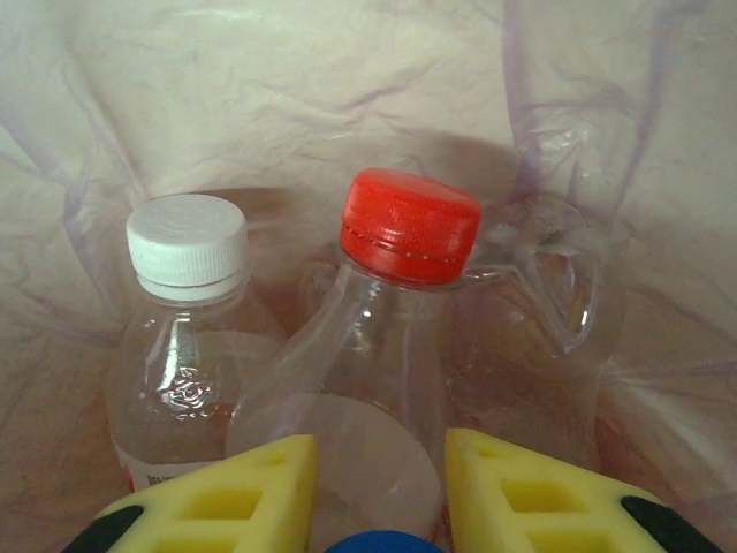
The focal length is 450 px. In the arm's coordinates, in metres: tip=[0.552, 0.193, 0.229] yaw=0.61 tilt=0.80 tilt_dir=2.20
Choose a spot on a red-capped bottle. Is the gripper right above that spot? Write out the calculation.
Red-capped bottle: at (357, 380)
Going straight down, the gripper lands at: (382, 452)
Gap right in the image ≈ -0.005 m
Gap up in the image ≈ 0.017 m
Image right, in the arm's axes = (cos(yaw), sin(yaw)) = (cos(0.61), sin(0.61)) = (0.820, 0.573)
Image up, in the arm's axes = (-sin(yaw), cos(yaw)) = (-0.573, 0.820)
Move = gap right · image right + gap up · image up = -0.005 · (0.820, 0.573) + 0.017 · (-0.573, 0.820) = (-0.014, 0.011) m
Goal = tip + move = (0.552, 0.193) + (-0.014, 0.011) = (0.538, 0.204) m
Distance to move = √((-0.014)² + 0.011²) = 0.018 m
Lined up (within 0.02 m)? 0.018 < 0.02, so yes
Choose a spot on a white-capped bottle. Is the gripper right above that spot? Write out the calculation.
White-capped bottle: at (200, 336)
Going straight down, the gripper lands at: (382, 452)
Gap right in the image ≈ -0.055 m
Gap up in the image ≈ 0.033 m
Image right, in the arm's axes = (cos(yaw), sin(yaw)) = (cos(0.61), sin(0.61)) = (0.820, 0.573)
Image up, in the arm's axes = (-sin(yaw), cos(yaw)) = (-0.573, 0.820)
Move = gap right · image right + gap up · image up = -0.055 · (0.820, 0.573) + 0.033 · (-0.573, 0.820) = (-0.064, -0.004) m
Goal = tip + move = (0.552, 0.193) + (-0.064, -0.004) = (0.488, 0.189) m
Distance to move = √((-0.064)² + (-0.004)²) = 0.064 m
Lined up (within 0.02 m)? 0.064 ≥ 0.02, so no
